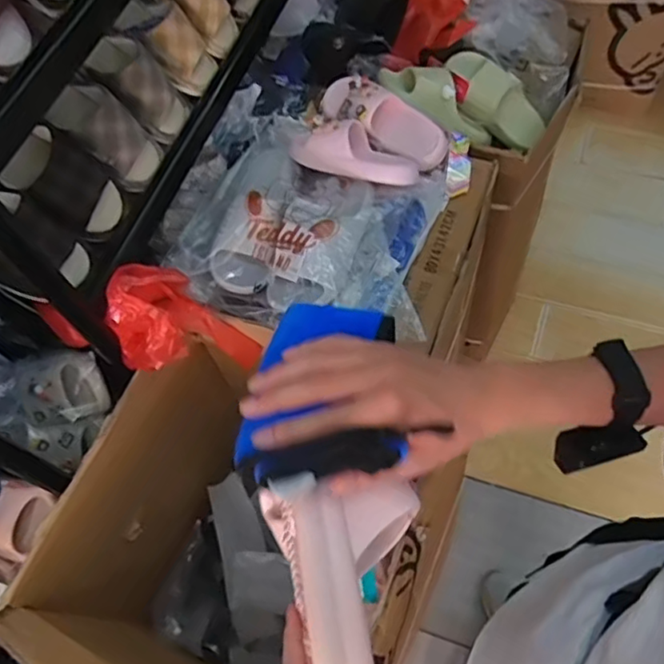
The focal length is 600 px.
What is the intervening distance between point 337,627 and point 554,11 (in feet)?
4.165

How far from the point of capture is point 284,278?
0.888 metres

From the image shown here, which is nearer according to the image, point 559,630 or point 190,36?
point 559,630

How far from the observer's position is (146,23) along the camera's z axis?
1.010 m

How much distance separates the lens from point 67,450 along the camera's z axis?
0.984 m

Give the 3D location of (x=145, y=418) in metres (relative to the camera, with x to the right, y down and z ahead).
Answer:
(-0.300, 0.141, 0.971)

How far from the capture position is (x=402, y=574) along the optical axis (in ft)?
2.390

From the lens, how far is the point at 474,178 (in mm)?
1068

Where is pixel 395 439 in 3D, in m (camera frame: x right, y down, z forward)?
(0.041, 0.070, 0.380)

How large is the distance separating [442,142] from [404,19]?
322 mm

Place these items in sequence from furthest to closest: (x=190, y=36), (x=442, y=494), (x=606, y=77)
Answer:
(x=606, y=77) > (x=190, y=36) > (x=442, y=494)

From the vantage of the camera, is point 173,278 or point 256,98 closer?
point 173,278

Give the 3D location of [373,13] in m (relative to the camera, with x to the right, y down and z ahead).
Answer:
(0.086, -0.651, 1.259)

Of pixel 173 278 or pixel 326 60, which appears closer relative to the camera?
pixel 173 278

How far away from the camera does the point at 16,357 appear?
1087mm

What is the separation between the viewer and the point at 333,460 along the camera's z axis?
384 mm

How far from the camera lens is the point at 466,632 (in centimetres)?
139.4

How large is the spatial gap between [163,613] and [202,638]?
91 millimetres

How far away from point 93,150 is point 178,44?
0.797 feet

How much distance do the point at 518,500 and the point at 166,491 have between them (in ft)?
3.106

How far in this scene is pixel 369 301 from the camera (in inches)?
35.75

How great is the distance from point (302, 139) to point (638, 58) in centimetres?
161.5

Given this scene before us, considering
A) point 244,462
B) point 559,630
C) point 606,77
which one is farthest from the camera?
point 606,77
